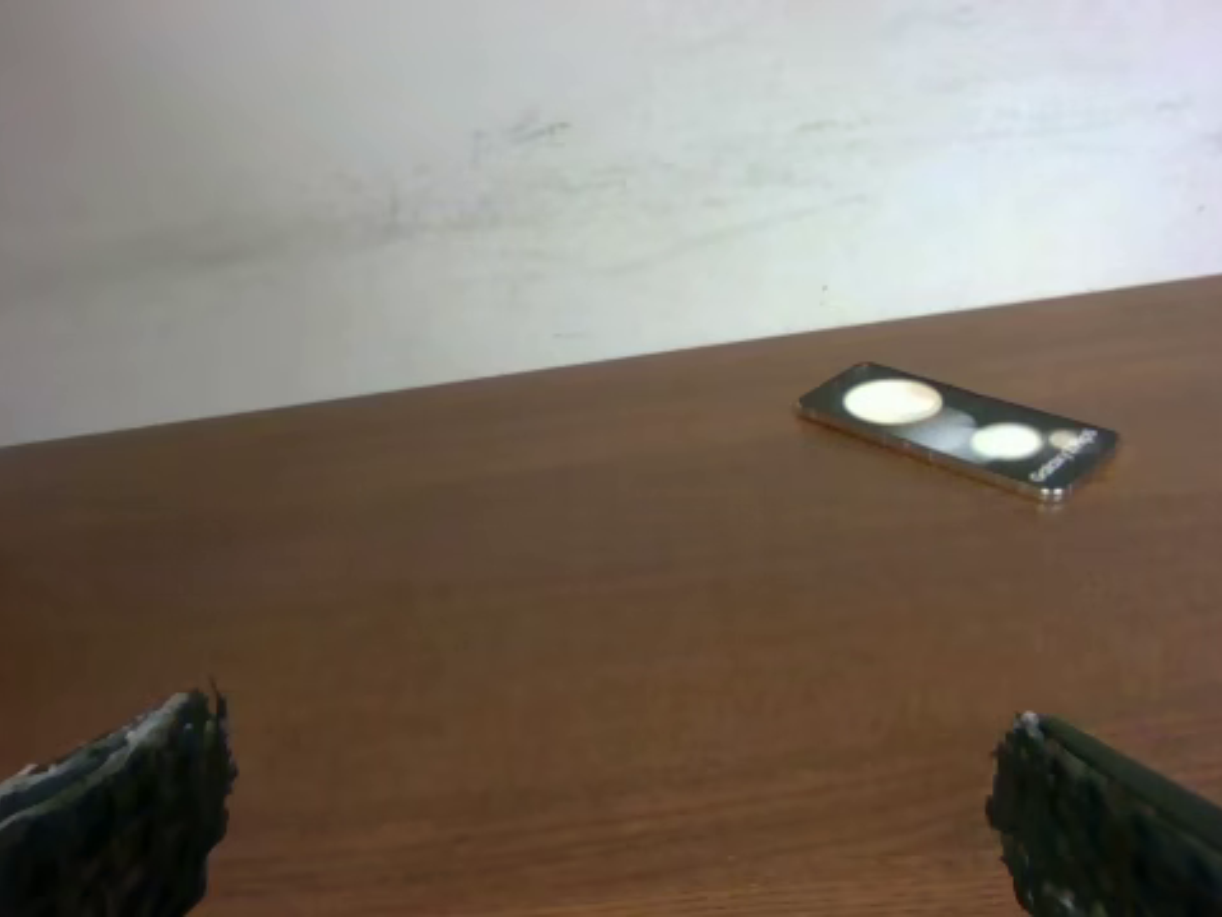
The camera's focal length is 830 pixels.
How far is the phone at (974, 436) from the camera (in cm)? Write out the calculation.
True span ≈ 16.7 cm
Edge pixels: (809, 390), (1096, 470)
Span in pixels = √((1096 − 809)² + (470 − 390)²) = 298 px
Distance = focal length × true span / span in pixels = 830 × 16.7 / 298 = 46.5 cm
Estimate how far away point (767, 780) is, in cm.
28.9
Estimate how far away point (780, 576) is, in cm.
38.3
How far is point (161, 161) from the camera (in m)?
0.553
